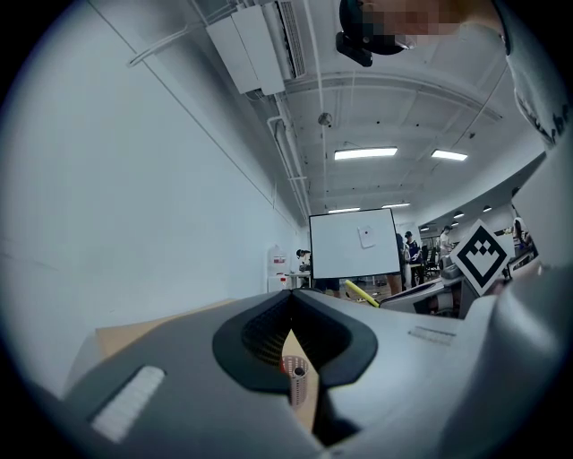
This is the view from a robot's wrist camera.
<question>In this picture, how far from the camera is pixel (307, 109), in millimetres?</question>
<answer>Approx. 1854 millimetres</answer>
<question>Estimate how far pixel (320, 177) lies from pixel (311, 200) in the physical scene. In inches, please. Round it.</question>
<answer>Approx. 47 inches</answer>
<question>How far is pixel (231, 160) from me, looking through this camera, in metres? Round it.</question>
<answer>Approx. 1.25 metres</answer>
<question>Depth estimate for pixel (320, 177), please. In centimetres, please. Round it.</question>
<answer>Approx. 379 centimetres</answer>
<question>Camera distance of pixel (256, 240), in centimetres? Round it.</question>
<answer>Approx. 169 centimetres</answer>
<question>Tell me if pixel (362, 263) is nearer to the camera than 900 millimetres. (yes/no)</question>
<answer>No</answer>
